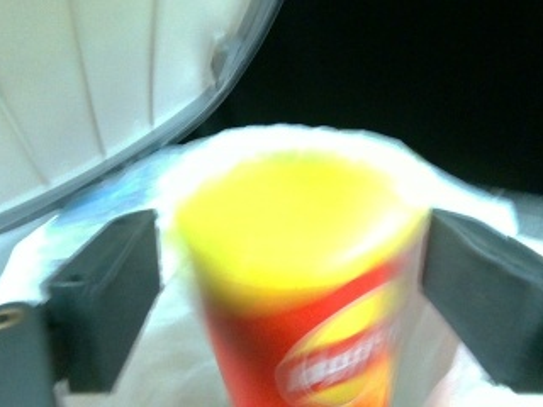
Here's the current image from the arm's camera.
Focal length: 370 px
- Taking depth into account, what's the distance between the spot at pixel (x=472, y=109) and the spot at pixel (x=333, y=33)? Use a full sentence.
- distance from the spot at pixel (x=472, y=109) to the spot at pixel (x=333, y=33) is roughly 18.8 centimeters
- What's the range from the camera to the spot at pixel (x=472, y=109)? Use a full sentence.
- In this image, the depth of the spot at pixel (x=472, y=109) is roughly 44.1 centimeters.
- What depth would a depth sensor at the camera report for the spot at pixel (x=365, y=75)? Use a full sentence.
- In camera coordinates, the spot at pixel (x=365, y=75) has a depth of 46.0 centimeters.
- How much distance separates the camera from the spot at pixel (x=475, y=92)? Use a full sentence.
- The spot at pixel (x=475, y=92) sits 42.6 centimeters from the camera.
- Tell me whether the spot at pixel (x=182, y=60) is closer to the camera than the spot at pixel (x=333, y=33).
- Yep
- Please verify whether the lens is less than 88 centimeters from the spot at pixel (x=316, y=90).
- Yep
